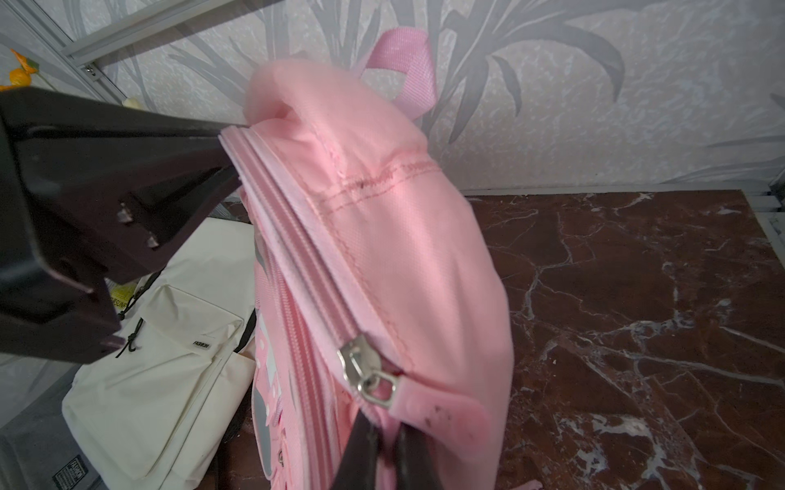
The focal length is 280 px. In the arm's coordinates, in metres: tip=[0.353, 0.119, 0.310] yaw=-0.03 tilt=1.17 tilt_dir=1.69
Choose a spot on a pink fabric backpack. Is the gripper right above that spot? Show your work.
Pink fabric backpack: at (382, 335)
Spot straight below the gripper: (385, 404)
Gap right in the picture ≈ 0.010 m
Gap up in the picture ≈ 0.008 m
Picture right, in the arm's axes = (cos(yaw), sin(yaw)) = (cos(-0.03), sin(-0.03)) = (1.000, -0.030)
Picture up, in the arm's axes = (-sin(yaw), cos(yaw)) = (0.030, 1.000)
Move = gap right × picture right + gap up × picture up = 0.010 × (1.000, -0.030) + 0.008 × (0.030, 1.000) = (0.010, 0.008) m
Target = tip + move = (0.353, 0.119) + (0.010, 0.008) = (0.363, 0.127) m
Distance to move = √(0.010² + 0.008²) = 0.013 m
Lined up (within 0.02 m)? 0.013 < 0.02, so yes
